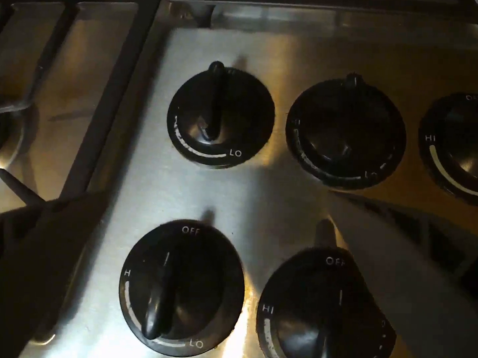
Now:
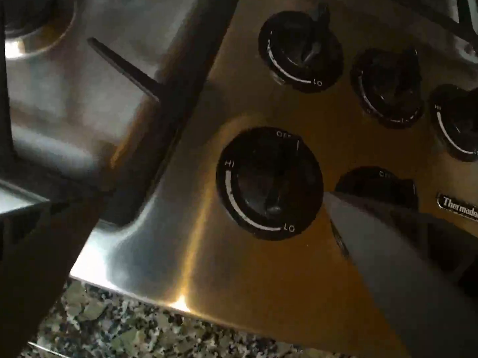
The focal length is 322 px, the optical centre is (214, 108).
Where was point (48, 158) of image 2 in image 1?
hidden
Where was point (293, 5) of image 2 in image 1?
[213, 61]
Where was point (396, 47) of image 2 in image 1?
[359, 68]
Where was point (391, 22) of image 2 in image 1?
[351, 34]
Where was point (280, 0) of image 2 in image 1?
[197, 61]
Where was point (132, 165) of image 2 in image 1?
hidden
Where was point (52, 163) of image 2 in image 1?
hidden
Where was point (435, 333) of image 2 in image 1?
on the gripper
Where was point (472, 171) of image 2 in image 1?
out of view
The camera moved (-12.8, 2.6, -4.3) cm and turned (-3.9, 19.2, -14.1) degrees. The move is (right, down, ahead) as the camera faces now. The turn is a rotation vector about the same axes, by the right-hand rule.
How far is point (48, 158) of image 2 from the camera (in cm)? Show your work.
In image 1: hidden, so can't triangulate
Depth ≈ 19.2 cm
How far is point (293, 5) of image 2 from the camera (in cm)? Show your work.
In image 1: (213, 61)
Lens distortion: small
Corrected for the turn = (213, 61) rotated by (3.9, -19.2, 14.1) degrees = (117, 23)
Disparity in x = 117 − 293 = -176 px
Pixels from centre = 117 − 214 = -97 px
Depth = (focal length × move right − pixels from centre × move ahead) / disparity = (322 × (-12.8) − (-97) × (-4.3)) / (-176) = (-4121.6 − 417.1) / (-176) = -4538.7 / (-176) = 25.8 cm
